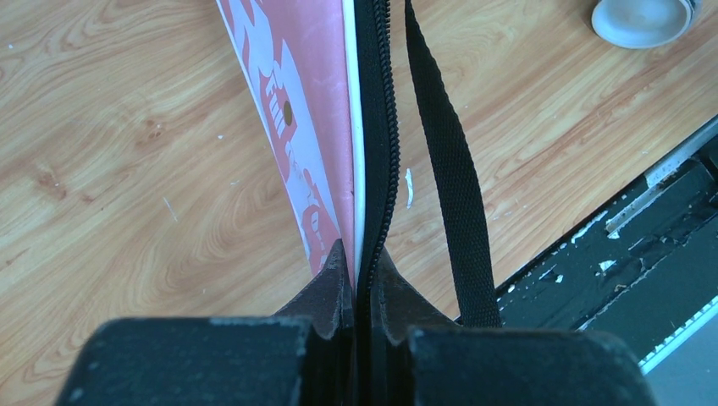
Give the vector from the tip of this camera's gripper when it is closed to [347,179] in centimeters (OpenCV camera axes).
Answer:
(-0.4, -2.5, -4.5)

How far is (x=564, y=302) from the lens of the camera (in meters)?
0.308

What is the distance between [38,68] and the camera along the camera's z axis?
11.58 inches

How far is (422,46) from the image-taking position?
0.312 m

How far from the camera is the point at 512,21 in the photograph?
12.56 inches

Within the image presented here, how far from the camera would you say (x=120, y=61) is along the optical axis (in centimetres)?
29.8

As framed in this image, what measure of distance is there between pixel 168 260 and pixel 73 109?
0.478 ft

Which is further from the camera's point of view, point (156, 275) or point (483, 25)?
point (483, 25)

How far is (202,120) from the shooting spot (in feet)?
0.982

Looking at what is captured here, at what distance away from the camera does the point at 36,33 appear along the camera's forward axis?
0.296 metres

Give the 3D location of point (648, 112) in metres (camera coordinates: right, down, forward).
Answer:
(0.252, -0.083, 0.321)

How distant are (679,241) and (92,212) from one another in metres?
0.492

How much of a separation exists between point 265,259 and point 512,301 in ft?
0.682

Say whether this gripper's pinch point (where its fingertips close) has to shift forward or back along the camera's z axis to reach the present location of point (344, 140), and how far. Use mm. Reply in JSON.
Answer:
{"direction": "back", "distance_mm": 45}

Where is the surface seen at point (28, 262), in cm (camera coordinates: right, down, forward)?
(-26.6, 4.4, 28.6)

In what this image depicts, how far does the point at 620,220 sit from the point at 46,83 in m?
0.493

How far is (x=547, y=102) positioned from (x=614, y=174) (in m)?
0.086

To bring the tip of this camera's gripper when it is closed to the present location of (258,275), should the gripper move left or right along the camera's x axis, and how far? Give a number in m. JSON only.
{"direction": "left", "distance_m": 0.085}

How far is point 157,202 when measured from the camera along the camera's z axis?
0.294 meters

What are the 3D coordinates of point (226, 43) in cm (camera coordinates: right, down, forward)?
(-11.6, -13.7, 30.4)

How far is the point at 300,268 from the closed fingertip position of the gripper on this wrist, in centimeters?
16.0

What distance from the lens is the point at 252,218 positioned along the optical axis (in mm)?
297

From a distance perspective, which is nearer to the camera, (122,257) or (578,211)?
(122,257)

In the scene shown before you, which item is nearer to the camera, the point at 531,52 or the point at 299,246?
the point at 299,246

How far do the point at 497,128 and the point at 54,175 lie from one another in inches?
14.39
